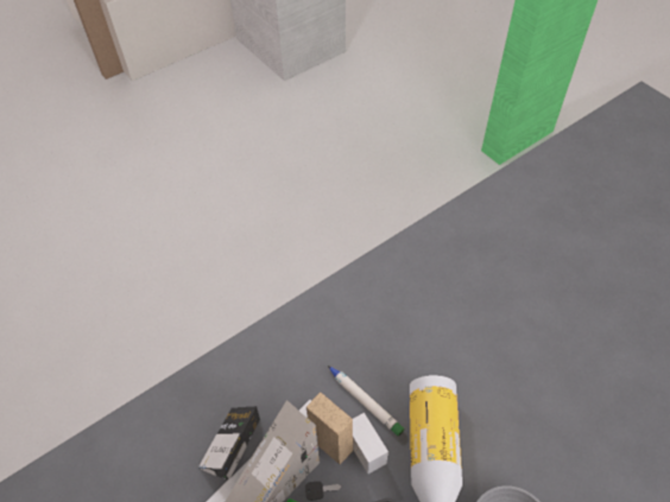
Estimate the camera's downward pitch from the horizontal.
approx. 52 deg
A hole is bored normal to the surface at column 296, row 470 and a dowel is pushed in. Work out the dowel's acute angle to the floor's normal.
approx. 90 deg
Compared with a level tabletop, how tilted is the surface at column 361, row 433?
approx. 1 deg
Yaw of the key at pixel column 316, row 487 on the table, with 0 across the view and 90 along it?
approx. 7 deg
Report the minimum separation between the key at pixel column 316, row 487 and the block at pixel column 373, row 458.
approx. 39 mm
